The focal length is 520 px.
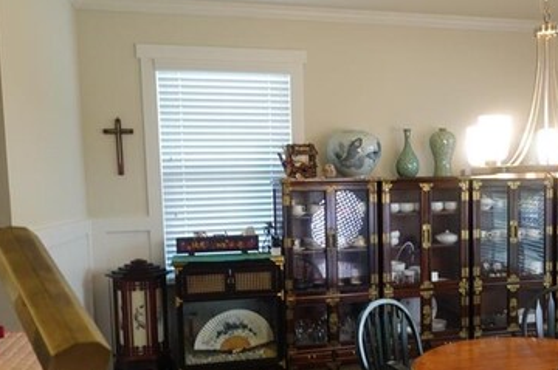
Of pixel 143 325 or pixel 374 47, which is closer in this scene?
pixel 143 325

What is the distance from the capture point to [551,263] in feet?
11.8

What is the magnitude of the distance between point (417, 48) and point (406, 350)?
2.41m

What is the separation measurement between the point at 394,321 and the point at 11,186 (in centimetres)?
171

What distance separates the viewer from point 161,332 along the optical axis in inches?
128

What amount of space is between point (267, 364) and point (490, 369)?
1.64 meters

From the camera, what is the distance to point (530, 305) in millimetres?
3544

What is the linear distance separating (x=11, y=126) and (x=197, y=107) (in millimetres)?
1636

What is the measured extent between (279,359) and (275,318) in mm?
274

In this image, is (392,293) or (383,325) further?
(392,293)

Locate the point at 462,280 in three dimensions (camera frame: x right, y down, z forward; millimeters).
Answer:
(1283, 668, 3507)

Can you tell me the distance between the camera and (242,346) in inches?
131

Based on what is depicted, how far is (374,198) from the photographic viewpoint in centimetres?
344

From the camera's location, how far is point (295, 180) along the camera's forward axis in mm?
3340

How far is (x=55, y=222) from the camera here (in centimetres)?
271

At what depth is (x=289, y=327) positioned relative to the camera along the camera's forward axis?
3338 millimetres

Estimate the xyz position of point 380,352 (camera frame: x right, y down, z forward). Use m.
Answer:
(0.47, 0.78, 2.34)

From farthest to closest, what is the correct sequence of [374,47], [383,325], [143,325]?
[374,47] > [143,325] > [383,325]

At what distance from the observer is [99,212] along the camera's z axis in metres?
3.61

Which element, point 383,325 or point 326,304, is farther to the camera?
point 326,304

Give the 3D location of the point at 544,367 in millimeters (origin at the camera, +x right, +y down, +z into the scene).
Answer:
(1078, 739, 1970)

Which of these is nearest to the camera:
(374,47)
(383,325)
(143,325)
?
(383,325)

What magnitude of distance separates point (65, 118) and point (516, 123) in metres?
3.16
